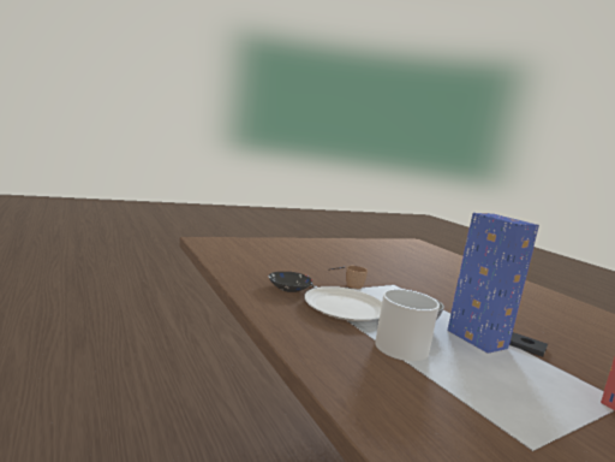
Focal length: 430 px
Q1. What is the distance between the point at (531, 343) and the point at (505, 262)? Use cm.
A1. 19

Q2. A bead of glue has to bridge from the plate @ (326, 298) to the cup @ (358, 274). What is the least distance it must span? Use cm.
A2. 4

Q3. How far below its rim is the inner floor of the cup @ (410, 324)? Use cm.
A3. 8

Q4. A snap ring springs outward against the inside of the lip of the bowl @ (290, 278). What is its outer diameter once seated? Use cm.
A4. 9

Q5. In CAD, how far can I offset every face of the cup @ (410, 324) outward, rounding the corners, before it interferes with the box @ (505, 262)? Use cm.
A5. 9

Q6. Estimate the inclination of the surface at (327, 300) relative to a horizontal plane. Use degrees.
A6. 2

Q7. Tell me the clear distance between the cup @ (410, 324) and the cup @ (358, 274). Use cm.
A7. 21

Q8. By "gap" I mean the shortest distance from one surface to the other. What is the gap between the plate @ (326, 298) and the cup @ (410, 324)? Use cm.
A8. 3

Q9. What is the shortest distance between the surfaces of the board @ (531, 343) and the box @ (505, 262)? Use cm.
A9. 1

